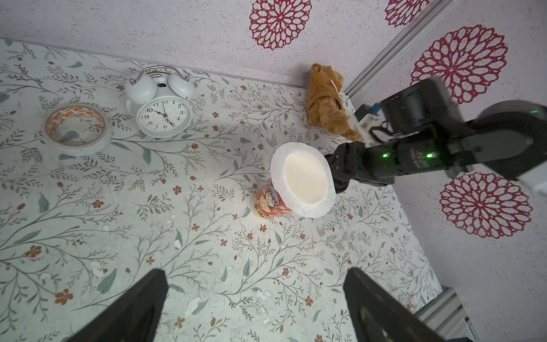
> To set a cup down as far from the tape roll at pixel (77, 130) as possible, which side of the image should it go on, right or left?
right
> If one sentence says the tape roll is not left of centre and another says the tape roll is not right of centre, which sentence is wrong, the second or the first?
the first
